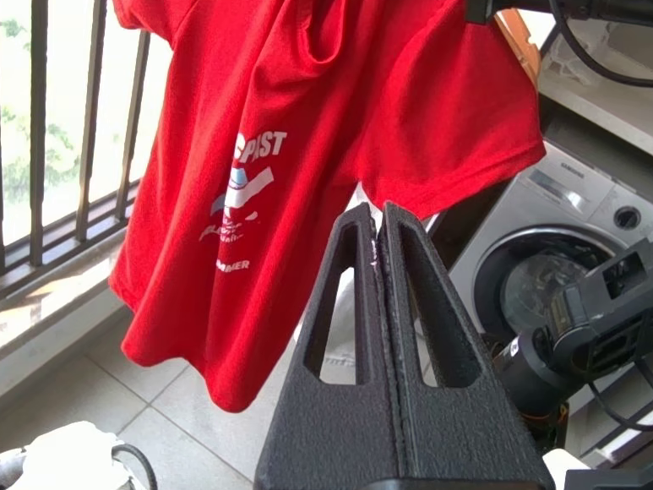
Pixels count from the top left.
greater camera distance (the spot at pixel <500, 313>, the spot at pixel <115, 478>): The spot at pixel <500, 313>.
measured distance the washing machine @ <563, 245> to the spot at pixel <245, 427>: 0.96 m.
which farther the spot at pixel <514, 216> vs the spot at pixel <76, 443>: The spot at pixel <514, 216>.
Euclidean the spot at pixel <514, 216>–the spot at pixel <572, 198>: 0.16 m.
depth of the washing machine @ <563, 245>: 1.45 m.
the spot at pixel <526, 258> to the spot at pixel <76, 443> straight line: 1.19 m.
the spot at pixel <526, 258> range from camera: 1.54 m.
